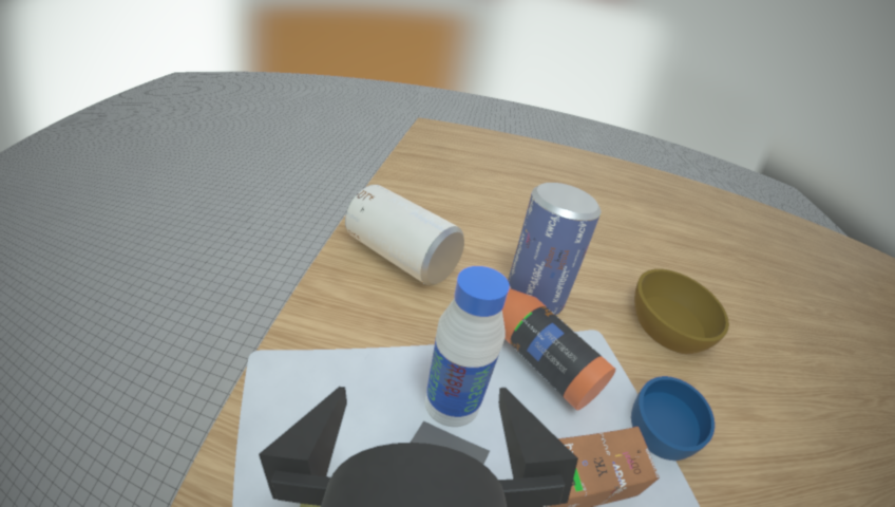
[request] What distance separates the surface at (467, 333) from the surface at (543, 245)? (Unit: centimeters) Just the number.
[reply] 15.0
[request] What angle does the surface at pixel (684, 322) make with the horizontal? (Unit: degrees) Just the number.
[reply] 0
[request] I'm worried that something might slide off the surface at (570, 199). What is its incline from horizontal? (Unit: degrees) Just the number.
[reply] 0
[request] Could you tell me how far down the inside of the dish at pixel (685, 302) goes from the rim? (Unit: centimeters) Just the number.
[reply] 3.1
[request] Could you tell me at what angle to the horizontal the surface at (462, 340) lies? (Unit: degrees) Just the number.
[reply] 71
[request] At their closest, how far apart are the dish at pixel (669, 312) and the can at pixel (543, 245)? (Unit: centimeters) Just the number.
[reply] 7.7
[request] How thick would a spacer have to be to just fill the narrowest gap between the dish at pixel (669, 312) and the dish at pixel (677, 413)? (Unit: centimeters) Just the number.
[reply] 5.2
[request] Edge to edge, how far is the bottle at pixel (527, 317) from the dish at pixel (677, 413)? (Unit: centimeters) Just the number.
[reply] 2.9
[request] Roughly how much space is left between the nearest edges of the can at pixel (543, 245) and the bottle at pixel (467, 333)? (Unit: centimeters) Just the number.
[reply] 11.0
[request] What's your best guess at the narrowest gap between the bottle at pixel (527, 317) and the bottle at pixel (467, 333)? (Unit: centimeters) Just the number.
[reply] 5.0
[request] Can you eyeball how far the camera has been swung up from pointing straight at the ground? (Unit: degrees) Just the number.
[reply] 55
